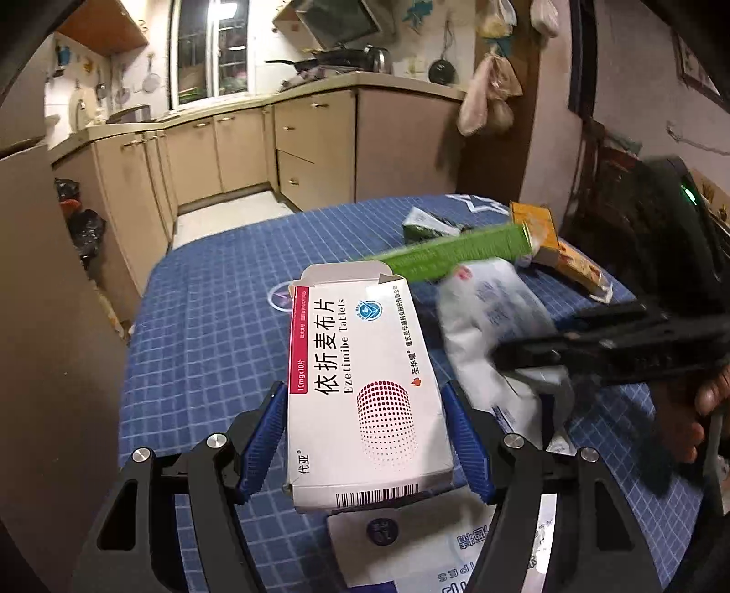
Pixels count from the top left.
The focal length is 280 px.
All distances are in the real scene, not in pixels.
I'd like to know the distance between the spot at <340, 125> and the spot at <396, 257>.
Somewhere around 872 mm.
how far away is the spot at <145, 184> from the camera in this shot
Somewhere near 857 mm.
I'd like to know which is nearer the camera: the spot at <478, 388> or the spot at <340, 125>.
Closer: the spot at <478, 388>
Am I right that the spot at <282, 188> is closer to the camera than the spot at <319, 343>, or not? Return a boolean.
false
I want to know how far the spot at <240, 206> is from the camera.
1803 mm.
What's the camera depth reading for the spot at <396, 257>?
About 192 mm from the camera.
